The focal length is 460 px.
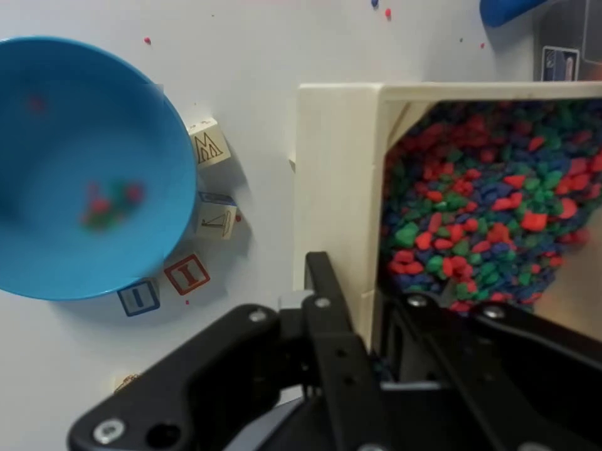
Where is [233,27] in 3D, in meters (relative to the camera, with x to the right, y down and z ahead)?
(-0.052, -0.151, 0.348)

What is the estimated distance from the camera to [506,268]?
0.200 metres

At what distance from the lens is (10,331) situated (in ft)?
1.243

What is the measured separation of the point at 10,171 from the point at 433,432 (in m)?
0.351

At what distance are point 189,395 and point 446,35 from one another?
39.8 centimetres

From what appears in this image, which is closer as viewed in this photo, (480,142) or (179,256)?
(480,142)

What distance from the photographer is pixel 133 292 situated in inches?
14.41

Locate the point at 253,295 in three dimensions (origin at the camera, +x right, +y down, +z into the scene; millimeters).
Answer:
(-46, 67, 439)

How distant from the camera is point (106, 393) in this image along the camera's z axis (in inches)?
16.85

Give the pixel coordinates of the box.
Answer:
(338, 150)

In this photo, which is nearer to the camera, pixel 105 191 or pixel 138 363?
pixel 105 191

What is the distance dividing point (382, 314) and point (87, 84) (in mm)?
282

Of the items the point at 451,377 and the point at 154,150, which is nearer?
the point at 451,377

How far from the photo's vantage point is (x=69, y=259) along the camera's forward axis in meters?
0.342

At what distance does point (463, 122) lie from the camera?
0.584ft

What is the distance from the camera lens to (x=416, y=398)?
0.311 ft

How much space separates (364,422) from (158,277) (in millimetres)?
351

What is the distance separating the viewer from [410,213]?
182mm
